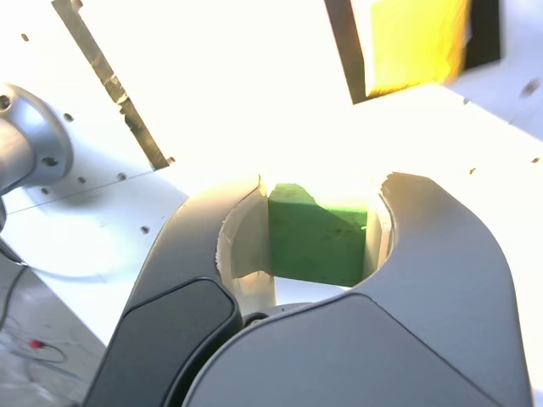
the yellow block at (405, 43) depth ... 143 mm
